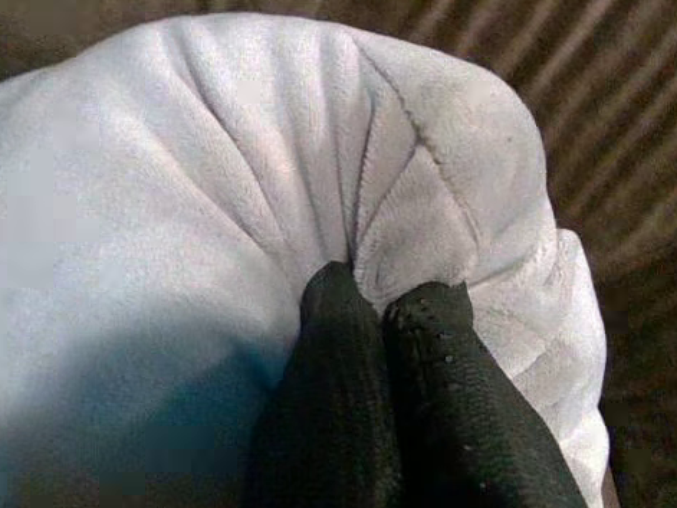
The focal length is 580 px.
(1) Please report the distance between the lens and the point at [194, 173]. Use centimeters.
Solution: ~10.1 centimeters
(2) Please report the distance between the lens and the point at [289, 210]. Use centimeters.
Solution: ~10.1 centimeters
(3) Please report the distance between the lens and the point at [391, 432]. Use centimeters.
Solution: ~6.3 centimeters
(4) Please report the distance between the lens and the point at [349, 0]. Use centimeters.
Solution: ~44.2 centimeters
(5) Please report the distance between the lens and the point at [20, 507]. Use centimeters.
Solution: ~7.5 centimeters
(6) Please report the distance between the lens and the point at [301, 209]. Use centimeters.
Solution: ~10.1 centimeters
